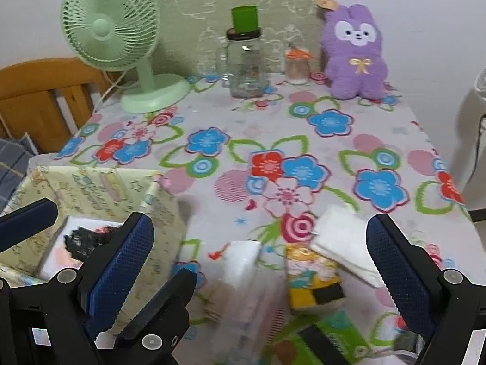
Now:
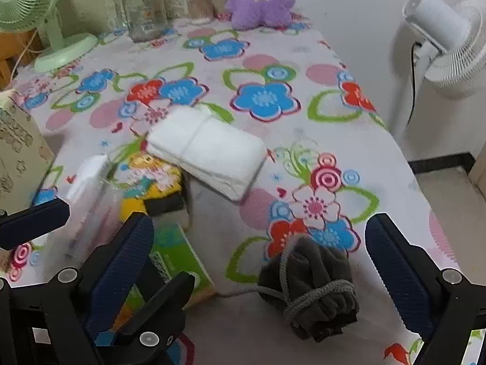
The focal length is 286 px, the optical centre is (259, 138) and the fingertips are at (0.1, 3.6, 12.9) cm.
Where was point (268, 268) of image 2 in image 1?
[401, 336]
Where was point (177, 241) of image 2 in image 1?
[346, 324]
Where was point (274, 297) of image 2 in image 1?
[410, 357]
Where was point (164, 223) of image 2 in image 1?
[331, 309]
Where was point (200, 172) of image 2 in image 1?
[357, 268]
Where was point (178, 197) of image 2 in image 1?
[337, 286]
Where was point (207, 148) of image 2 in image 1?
[361, 248]
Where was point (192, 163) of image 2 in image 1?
[353, 262]
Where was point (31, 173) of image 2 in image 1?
[173, 251]
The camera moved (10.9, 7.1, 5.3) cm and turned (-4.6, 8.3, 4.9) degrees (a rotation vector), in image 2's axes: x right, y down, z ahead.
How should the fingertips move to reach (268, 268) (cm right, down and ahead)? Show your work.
Match in image 1: (401, 336)
Lens distortion: too large to triangulate
Estimated depth ≈ 14.9 cm
Right of the camera ≈ 0.6 cm
Down from the camera ≈ 7.3 cm
From the fingertips = (right, down, depth) - fingertips = (0.6, 7.3, 14.9) - (0.1, 3.6, 12.9) = (0.5, 3.7, 2.0) cm
Between the fingers? no
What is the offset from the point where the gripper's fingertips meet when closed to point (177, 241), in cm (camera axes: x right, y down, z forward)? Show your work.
Match in image 1: (346, 324)
Lens distortion: too large to triangulate
Estimated depth ≈ 16.7 cm
Right of the camera ≈ -5.1 cm
Down from the camera ≈ 6.5 cm
From the fingertips = (right, down, depth) - fingertips = (-5.1, 6.5, 16.7) - (0.1, 3.6, 12.9) = (-5.2, 2.9, 3.8) cm
Between the fingers? no
